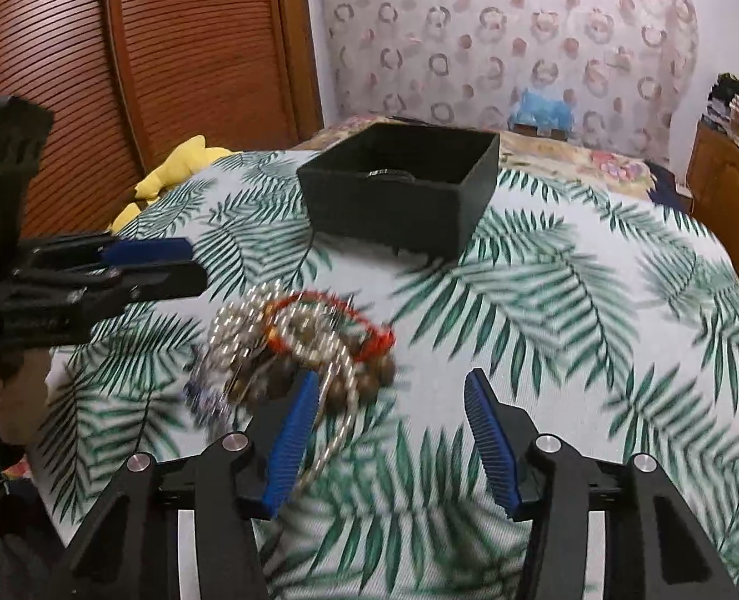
### Please report the distance between the lens and the spot at column 222, row 278.
[A] 25.4 centimeters
[B] 45.9 centimeters
[A]

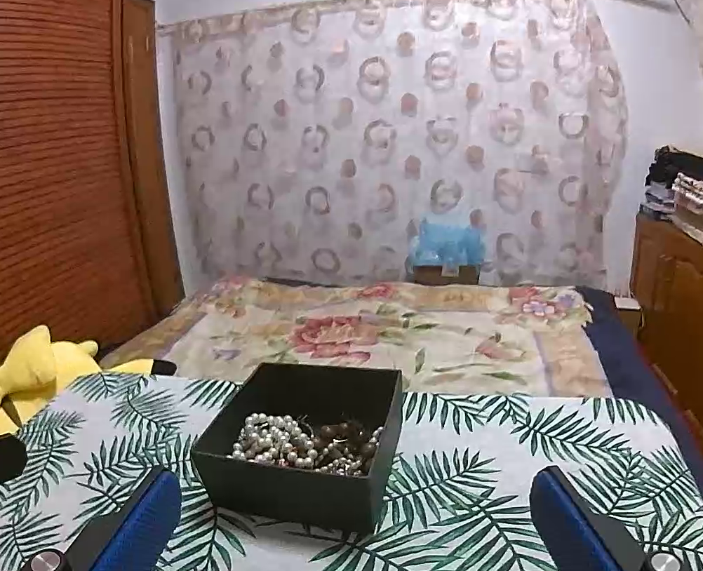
### Please report the distance between the lens and the spot at column 166, row 125.
[A] 108.6 centimeters
[B] 449.8 centimeters
[C] 221.0 centimeters
[C]

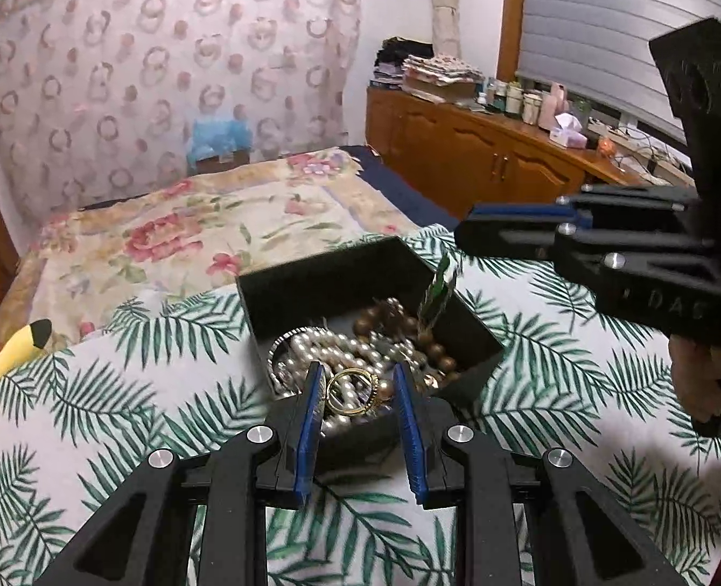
### Please report the distance between the lens and the spot at column 189, row 172.
[A] 253.7 centimeters
[B] 162.9 centimeters
[C] 395.3 centimeters
[D] 104.5 centimeters
[B]

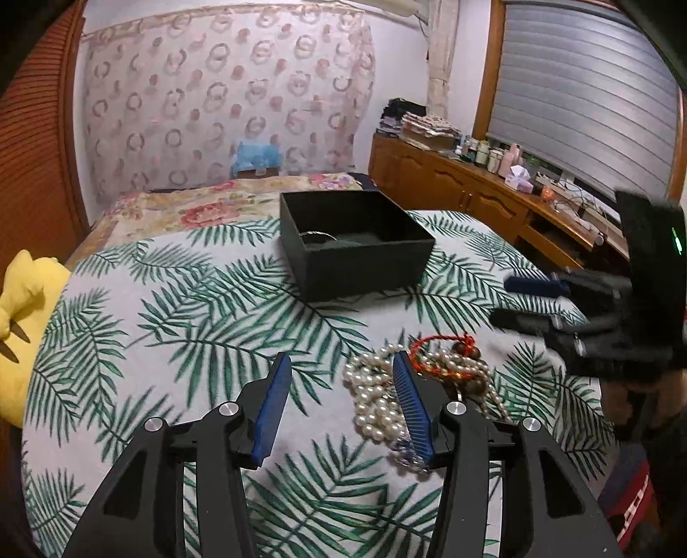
### Please report the distance between the lens and the spot at column 183, row 139.
[A] 142.3 centimeters
[B] 70.3 centimeters
[A]

